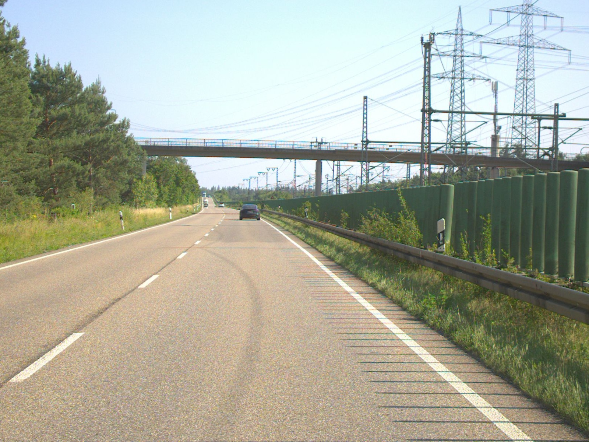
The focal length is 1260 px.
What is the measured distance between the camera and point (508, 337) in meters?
13.2

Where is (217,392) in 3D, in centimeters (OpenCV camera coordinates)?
(-62, 139, 1027)

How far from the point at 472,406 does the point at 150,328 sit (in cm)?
646

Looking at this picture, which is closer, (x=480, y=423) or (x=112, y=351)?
(x=480, y=423)

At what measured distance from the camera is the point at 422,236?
85.0 ft

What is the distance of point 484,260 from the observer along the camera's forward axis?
65.7 ft

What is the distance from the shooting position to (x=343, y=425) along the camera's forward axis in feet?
29.3

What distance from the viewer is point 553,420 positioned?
9.17 m

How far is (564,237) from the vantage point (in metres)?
14.7

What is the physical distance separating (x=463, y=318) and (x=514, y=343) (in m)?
2.74

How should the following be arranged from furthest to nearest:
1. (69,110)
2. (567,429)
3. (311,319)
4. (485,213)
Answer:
(69,110) > (485,213) > (311,319) > (567,429)

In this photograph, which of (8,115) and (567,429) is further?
(8,115)

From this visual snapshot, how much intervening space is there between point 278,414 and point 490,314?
737cm

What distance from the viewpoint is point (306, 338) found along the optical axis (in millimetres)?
14394

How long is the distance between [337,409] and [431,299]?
9.07 m

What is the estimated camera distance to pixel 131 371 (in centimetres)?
1145

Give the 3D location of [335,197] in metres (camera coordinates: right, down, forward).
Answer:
(1.91, -1.07, 58.36)

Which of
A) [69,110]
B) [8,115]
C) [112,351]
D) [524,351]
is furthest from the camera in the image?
[69,110]

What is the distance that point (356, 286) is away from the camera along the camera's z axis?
23274mm

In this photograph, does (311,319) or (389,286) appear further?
(389,286)

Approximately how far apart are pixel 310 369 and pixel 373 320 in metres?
5.07

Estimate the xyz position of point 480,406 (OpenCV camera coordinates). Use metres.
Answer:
(1.43, 1.41, 9.73)

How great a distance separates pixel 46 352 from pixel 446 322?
5.39 meters
